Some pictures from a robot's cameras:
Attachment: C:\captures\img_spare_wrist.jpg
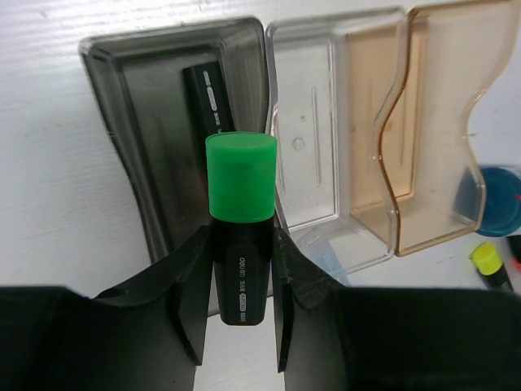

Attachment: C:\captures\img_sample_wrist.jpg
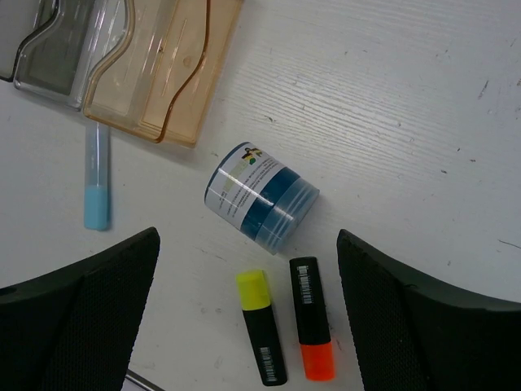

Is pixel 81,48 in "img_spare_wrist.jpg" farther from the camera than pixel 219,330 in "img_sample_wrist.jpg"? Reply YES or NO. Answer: NO
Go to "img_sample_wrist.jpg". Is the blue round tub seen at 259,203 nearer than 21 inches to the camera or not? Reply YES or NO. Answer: YES
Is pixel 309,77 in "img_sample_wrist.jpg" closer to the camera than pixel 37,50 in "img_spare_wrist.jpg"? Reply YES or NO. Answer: NO
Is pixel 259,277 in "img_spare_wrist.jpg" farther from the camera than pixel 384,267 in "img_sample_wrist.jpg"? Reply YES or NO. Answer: YES
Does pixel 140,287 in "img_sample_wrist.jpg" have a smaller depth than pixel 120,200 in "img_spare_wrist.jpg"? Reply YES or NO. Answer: YES
